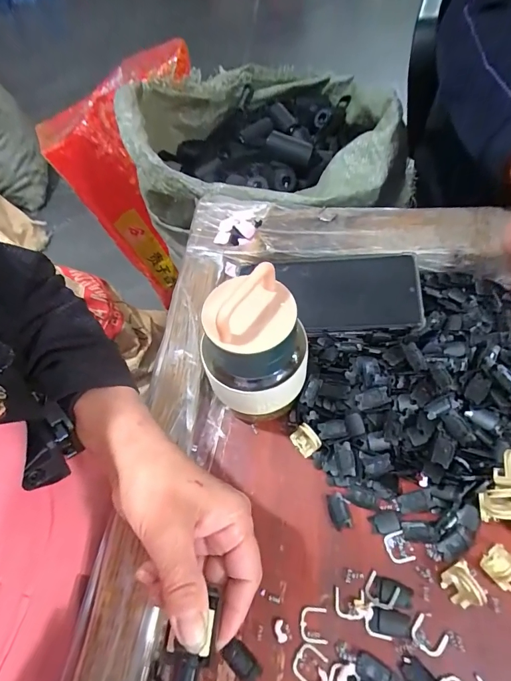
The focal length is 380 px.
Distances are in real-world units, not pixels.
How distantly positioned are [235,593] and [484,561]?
0.167 meters

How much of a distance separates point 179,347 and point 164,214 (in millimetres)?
305

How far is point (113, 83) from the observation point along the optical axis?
0.788 metres

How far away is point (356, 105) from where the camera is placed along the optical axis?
1.817 feet

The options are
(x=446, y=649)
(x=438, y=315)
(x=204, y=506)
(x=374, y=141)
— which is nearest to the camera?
(x=204, y=506)

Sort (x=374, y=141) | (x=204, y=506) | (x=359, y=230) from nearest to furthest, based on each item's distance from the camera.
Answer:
(x=204, y=506)
(x=359, y=230)
(x=374, y=141)

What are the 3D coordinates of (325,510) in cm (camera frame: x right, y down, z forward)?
(5.1, 12.3, 27.9)

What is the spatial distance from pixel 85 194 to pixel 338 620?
805 mm

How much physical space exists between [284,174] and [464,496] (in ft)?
1.444

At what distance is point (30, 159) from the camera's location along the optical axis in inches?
61.96

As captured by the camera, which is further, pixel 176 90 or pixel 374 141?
pixel 176 90

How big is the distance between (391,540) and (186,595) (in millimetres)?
151

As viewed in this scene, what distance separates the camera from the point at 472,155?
2.063ft

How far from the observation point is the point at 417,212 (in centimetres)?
37.6

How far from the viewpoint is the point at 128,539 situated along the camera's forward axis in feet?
0.874

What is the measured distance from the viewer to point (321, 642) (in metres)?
0.239

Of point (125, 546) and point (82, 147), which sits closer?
point (125, 546)

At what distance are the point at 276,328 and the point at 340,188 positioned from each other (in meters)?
0.273

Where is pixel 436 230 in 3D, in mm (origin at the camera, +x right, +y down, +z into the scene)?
(171, -104, 363)

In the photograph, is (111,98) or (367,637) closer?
(367,637)

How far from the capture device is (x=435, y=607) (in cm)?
24.3

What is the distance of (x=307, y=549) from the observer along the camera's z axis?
268 mm

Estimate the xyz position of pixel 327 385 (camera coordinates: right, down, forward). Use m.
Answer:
(0.057, 0.036, 0.306)
